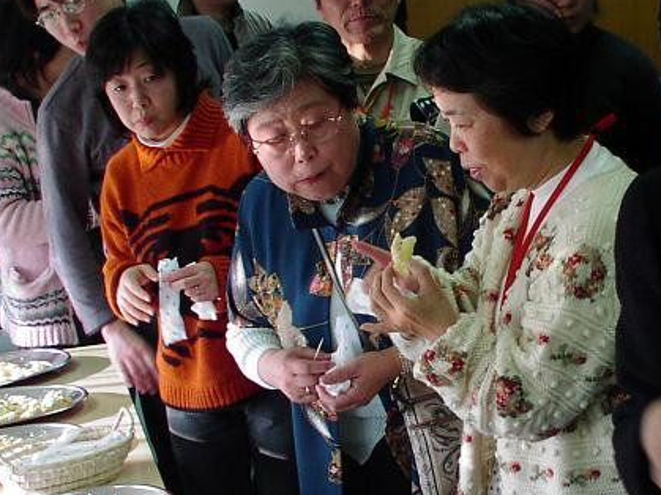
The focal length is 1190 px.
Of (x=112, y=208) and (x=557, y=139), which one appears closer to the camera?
(x=557, y=139)

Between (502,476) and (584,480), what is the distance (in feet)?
0.51

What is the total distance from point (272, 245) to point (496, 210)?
1.74 ft

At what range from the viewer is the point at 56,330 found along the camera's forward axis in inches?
140

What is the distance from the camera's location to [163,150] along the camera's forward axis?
9.18 feet

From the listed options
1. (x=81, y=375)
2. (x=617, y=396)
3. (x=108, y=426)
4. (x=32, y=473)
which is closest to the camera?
(x=617, y=396)

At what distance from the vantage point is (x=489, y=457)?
1959 mm

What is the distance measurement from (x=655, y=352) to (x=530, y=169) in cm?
67

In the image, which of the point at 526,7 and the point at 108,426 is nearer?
the point at 526,7

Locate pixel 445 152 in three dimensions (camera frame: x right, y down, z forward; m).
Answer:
(0.22, -0.18, 2.31)

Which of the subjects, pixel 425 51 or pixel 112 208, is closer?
pixel 425 51

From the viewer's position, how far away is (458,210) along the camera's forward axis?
7.49 feet

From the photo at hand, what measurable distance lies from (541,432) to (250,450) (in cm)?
120

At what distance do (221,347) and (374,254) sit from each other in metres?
0.76

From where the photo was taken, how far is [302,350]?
2290 millimetres

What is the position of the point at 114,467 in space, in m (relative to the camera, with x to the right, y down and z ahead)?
(-0.41, 0.42, 2.28)

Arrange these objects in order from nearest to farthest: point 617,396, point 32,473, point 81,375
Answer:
point 617,396 → point 32,473 → point 81,375

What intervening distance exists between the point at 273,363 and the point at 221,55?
5.16ft

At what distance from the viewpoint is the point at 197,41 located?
3605mm

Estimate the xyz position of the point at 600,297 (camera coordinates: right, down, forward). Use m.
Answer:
(0.39, 0.07, 1.68)

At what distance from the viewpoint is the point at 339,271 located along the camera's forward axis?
7.55 ft

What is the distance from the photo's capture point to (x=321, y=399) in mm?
2254

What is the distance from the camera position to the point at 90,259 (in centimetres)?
316
